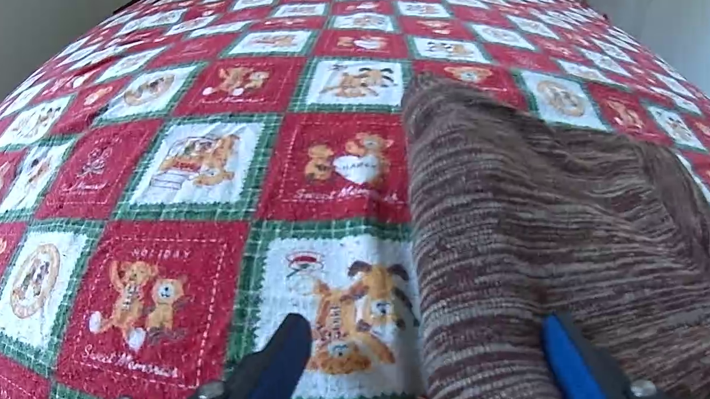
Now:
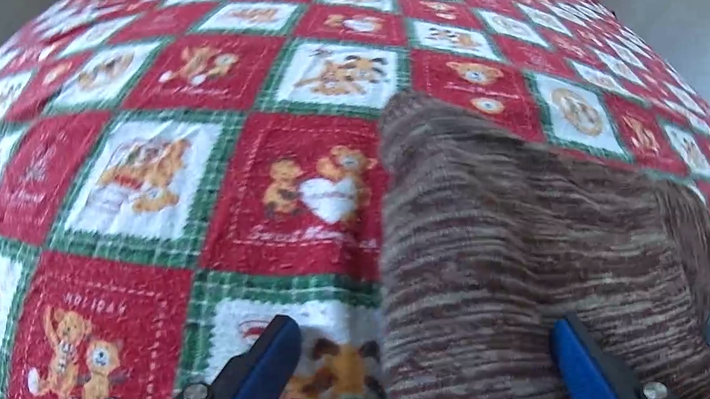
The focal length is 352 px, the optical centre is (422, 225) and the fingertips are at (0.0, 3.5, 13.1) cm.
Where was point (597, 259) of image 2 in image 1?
[583, 198]
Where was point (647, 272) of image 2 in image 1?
[630, 208]
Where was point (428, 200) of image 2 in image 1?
[443, 140]
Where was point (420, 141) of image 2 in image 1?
[435, 105]
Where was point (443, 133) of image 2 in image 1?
[453, 100]
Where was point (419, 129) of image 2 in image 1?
[434, 98]
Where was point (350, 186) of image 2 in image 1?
[372, 159]
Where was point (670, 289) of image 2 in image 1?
[653, 220]
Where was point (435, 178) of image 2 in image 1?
[447, 126]
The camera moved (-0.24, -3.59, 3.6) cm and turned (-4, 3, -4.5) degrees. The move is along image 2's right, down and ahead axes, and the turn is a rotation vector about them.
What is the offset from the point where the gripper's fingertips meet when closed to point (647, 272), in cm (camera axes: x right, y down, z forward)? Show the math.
In image 1: (630, 208)
Lens distortion: too large to triangulate
Depth by eye ≈ 12.8 cm
Right of the camera ≈ 9.7 cm
Down from the camera ≈ 2.0 cm
From the fingertips = (right, down, depth) - fingertips = (9.7, 2.0, 12.8) - (0.0, 3.5, 13.1) = (9.7, -1.5, -0.3) cm
Between the fingers? no
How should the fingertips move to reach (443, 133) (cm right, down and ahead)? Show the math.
In image 1: (453, 100)
Lens distortion: too large to triangulate
Depth by eye ≈ 13.5 cm
Right of the camera = (x - centre x) * depth / focal length = (443 - 422) * 13.5 / 352 = 0.8 cm
Down from the camera = (y - centre y) * depth / focal length = (133 - 225) * 13.5 / 352 = -3.5 cm
From the fingertips = (right, down, depth) - fingertips = (0.8, -3.5, 13.5) - (0.0, 3.5, 13.1) = (0.8, -7.0, 0.4) cm
Between the fingers? no
